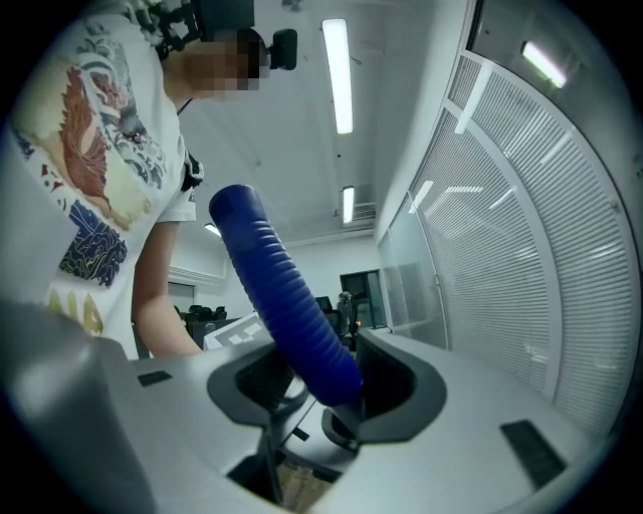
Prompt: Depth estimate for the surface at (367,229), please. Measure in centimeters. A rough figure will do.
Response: 455 centimeters.

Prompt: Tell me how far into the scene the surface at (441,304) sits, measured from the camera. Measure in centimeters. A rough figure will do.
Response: 149 centimeters.

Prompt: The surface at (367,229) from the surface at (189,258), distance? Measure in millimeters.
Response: 5495 millimeters.

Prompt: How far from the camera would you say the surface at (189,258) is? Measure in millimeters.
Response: 3620 millimeters.

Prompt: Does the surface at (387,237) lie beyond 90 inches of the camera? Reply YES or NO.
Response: YES.

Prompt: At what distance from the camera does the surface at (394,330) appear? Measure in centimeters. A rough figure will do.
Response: 361 centimeters.

